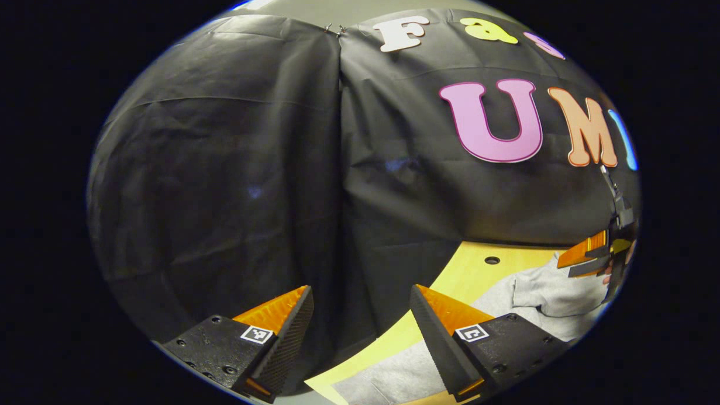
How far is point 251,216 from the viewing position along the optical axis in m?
0.37

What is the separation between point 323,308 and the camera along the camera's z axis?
52.2cm

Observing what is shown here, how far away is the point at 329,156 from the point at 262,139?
0.760 feet

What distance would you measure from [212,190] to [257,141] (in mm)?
165

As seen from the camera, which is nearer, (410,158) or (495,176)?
(495,176)

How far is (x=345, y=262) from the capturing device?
66.5 centimetres

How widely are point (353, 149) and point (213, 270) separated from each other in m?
0.60

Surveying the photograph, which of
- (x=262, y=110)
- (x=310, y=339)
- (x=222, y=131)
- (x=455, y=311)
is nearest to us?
(x=455, y=311)

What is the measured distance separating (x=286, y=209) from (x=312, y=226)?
105mm

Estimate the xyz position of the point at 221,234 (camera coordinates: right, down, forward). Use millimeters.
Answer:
(-295, 75, 315)

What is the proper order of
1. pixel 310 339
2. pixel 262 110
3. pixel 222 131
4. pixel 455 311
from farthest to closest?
1. pixel 310 339
2. pixel 262 110
3. pixel 222 131
4. pixel 455 311

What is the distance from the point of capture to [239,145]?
34.2 centimetres

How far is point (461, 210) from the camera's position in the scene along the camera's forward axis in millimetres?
585

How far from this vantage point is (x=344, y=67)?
0.59 metres

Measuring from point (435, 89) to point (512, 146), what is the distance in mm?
329

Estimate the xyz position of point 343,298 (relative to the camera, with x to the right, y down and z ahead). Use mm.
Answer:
(-65, 427, 640)

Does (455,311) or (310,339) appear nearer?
(455,311)

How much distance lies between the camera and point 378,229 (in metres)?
0.69

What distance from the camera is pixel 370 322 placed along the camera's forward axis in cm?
74.9

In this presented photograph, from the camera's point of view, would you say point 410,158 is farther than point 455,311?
Yes

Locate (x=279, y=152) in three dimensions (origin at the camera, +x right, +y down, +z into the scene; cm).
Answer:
(-20.0, -14.1, 41.9)

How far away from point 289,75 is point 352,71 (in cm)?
29.9

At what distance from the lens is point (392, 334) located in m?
0.27
